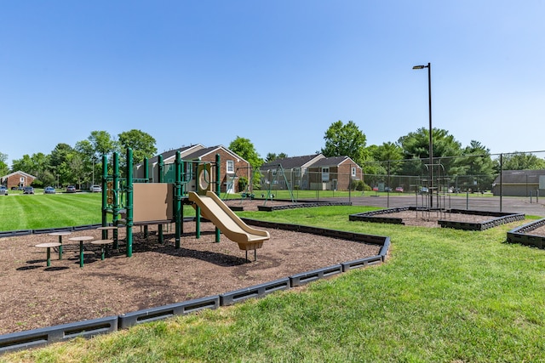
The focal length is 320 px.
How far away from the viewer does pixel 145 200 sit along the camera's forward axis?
753cm

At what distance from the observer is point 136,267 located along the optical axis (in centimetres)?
601

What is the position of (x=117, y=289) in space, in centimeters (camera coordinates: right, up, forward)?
(-228, -159, 470)

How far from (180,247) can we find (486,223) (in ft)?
31.3

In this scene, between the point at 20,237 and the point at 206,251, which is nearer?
the point at 206,251

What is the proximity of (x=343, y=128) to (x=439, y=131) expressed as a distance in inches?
811

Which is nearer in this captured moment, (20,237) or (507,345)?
(507,345)

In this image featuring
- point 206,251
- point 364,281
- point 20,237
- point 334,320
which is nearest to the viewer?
point 334,320

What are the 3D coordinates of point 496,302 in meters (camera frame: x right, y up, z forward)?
(2.80, -1.51, 3.99)

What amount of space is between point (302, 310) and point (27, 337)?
2.75 metres

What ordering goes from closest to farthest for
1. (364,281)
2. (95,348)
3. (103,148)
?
(95,348), (364,281), (103,148)

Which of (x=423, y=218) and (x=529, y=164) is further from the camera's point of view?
(x=529, y=164)

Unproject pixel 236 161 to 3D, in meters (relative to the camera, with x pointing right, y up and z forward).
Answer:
(-5.25, 2.84, 46.28)

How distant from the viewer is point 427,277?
16.5ft

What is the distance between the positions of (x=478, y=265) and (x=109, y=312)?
6.03 metres

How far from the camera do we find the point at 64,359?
9.07ft

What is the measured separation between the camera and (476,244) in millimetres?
7898

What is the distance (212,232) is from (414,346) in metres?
8.09

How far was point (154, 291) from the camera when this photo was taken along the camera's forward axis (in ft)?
15.1

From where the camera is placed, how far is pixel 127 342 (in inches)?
119

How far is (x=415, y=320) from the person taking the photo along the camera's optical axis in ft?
11.5

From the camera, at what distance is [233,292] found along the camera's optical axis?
4.09 meters

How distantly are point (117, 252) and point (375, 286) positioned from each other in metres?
5.80
